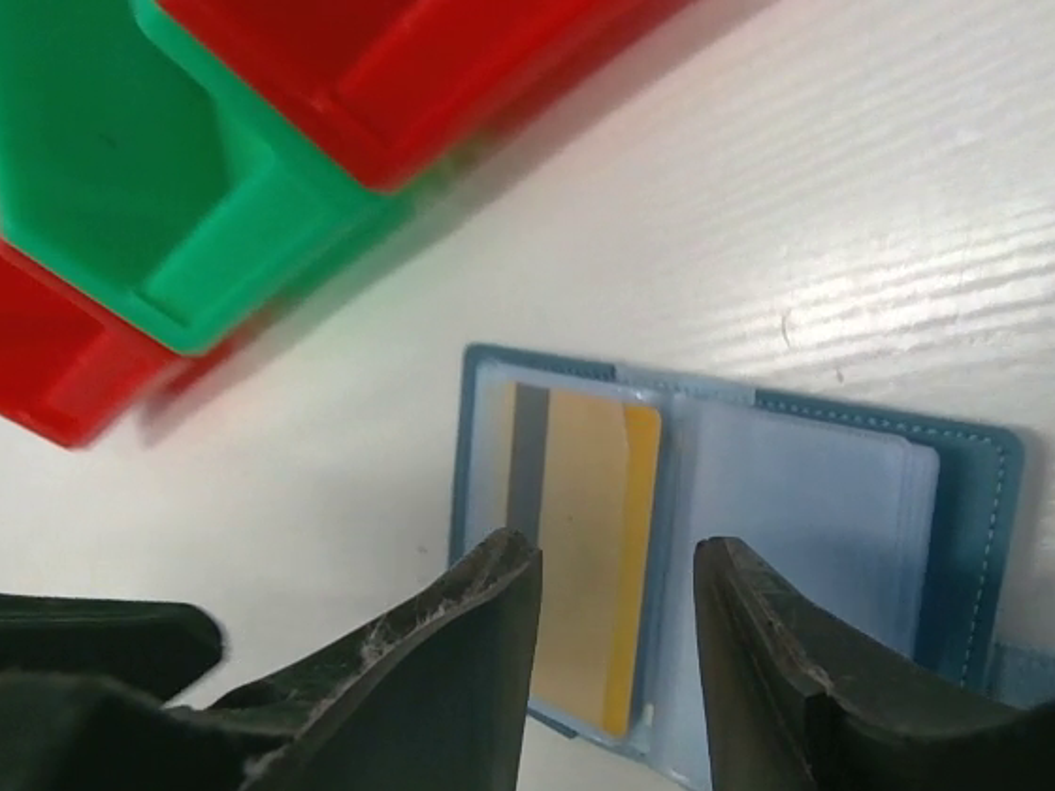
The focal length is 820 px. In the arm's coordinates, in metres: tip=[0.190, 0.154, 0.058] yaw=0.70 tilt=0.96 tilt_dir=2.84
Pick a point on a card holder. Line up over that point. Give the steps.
Card holder: pixel (624, 460)
Going straight down, the gripper lands at: (751, 508)
Error right in the picture: about -0.036 m
Error up in the picture: about 0.008 m
Picture right, in the arm's axes = (cos(yaw), sin(yaw)) = (cos(0.70), sin(0.70)) = (0.765, 0.644)
Picture up, in the arm's axes = (-sin(yaw), cos(yaw)) = (-0.644, 0.765)
Move = error right * picture right + error up * picture up = -0.036 * (0.765, 0.644) + 0.008 * (-0.644, 0.765) = (-0.033, -0.017) m
Goal = tip + move = (0.190, 0.154) + (-0.033, -0.017) = (0.157, 0.137) m
Length of the move = sqrt((-0.033)^2 + (-0.017)^2) = 0.037 m
Lined up before the move (within 0.02 m)? 0.037 >= 0.02, so no
